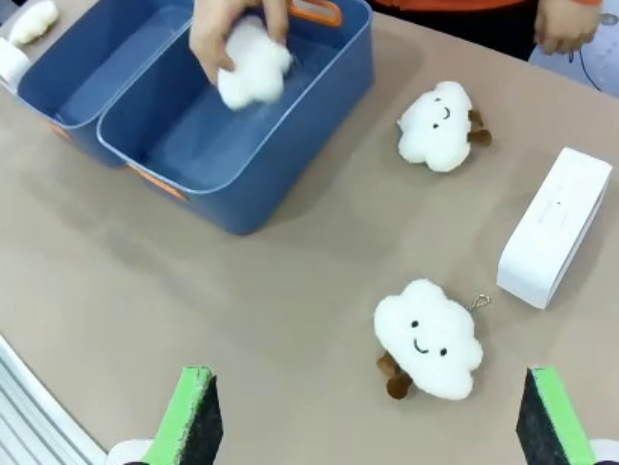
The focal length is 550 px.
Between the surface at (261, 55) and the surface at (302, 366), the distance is 28.1 cm.
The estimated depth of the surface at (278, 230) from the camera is 54.7 cm.
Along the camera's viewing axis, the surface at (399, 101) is 59.4 cm out.
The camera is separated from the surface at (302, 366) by 47.4 cm.
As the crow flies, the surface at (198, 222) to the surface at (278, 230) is 9.2 cm.
